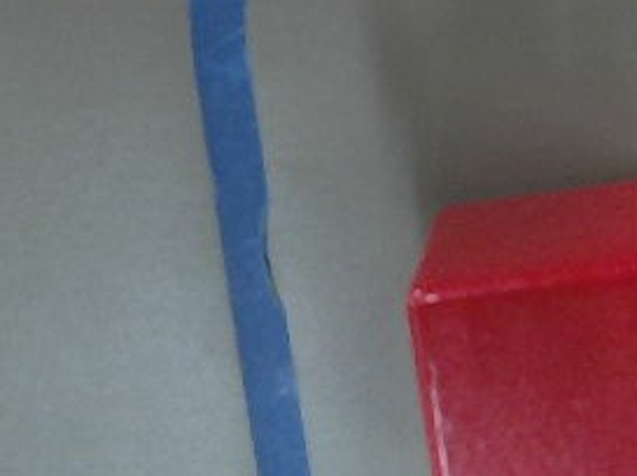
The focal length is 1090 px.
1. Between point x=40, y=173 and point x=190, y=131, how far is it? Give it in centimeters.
Straight line: 2.9 centimeters.
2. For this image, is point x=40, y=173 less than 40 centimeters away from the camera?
Yes.
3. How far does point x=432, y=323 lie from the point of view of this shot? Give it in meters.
It's 0.151 meters away.
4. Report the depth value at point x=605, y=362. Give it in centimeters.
The depth is 14.7 centimeters.
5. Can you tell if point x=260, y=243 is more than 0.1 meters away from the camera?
Yes.
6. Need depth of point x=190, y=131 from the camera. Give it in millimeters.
Close to 201 millimeters.
